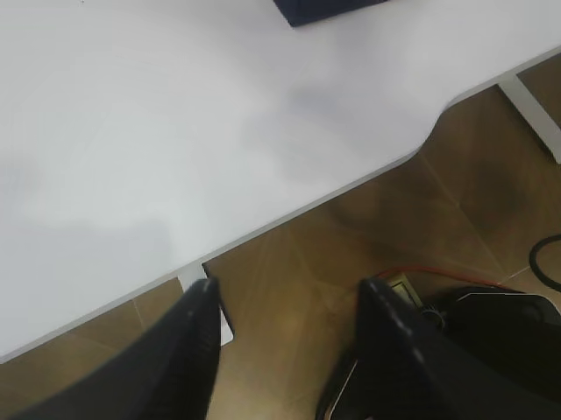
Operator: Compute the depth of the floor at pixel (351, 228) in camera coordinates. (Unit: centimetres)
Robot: 108.5
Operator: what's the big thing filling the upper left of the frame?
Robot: a white tabletop
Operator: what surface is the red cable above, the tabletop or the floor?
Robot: the brown floor
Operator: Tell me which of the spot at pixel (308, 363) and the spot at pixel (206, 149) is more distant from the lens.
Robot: spot at pixel (308, 363)
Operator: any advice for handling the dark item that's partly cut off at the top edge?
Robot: Move the camera to see the whole item before trying to grasp it, since most of it is out of view.
